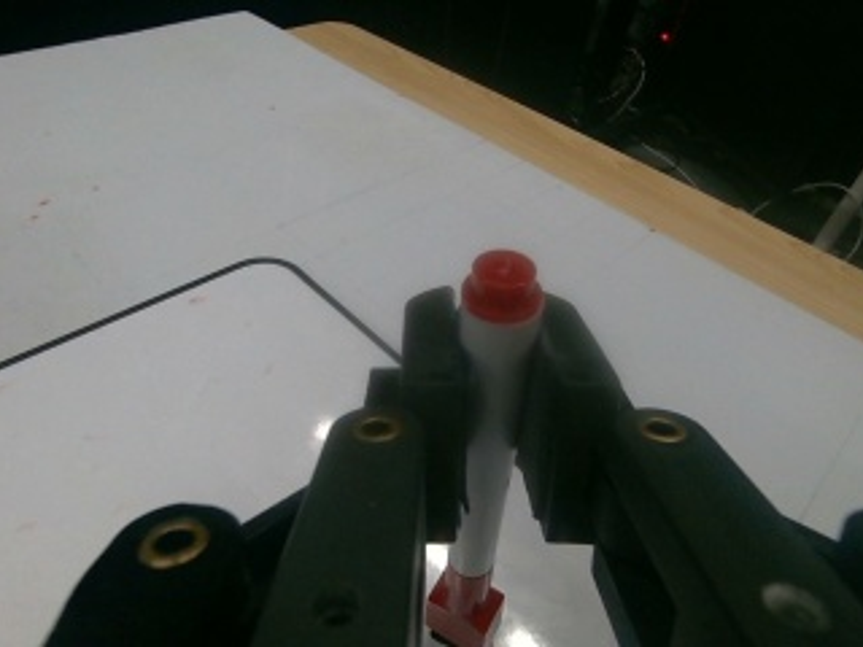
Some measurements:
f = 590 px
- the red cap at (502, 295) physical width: 1.1 cm.
